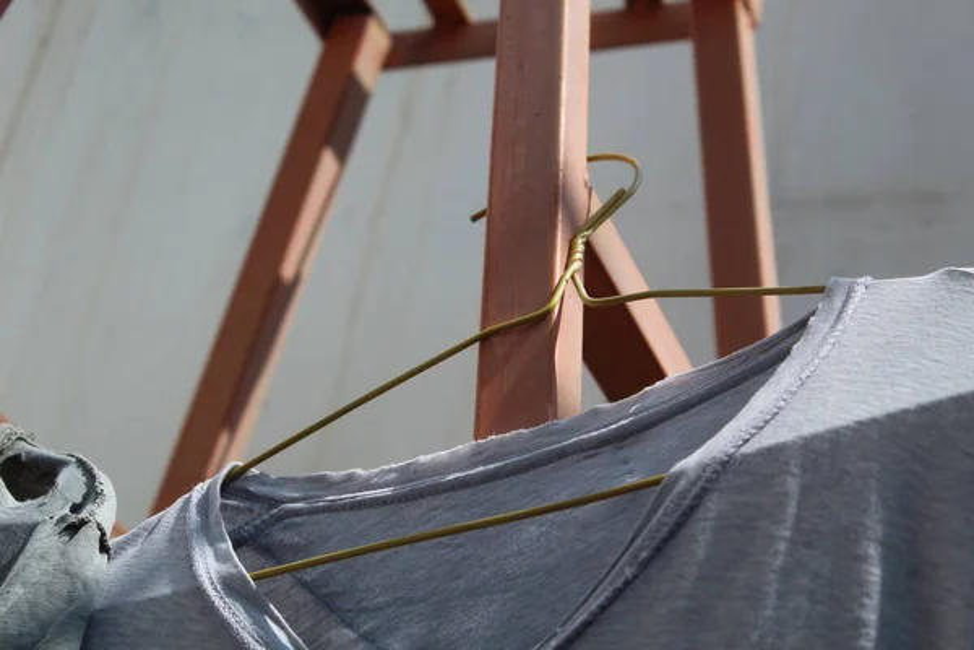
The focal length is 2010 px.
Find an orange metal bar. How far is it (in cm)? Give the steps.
Position in the image: (276, 255)
Endpoints: (159, 509), (369, 17)
Size in pixels = sqrt((369 - 159)^2 + (509 - 17)^2) = 535 px
Actual size ≈ 33.0 cm
Depth = focal length * actual size / size in pixels = 2010 * 33.0 / 535 = 124.0 cm
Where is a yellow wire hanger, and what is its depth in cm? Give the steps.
Position in the image: (487, 333)
Endpoints: (254, 577), (818, 285)
Size in pixels = sqrt((818 - 254)^2 + (577 - 285)^2) = 635 px
Actual size ≈ 25.7 cm
Depth = focal length * actual size / size in pixels = 2010 * 25.7 / 635 = 81.3 cm
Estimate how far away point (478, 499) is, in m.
0.67
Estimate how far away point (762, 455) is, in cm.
58.3
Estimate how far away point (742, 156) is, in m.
1.15
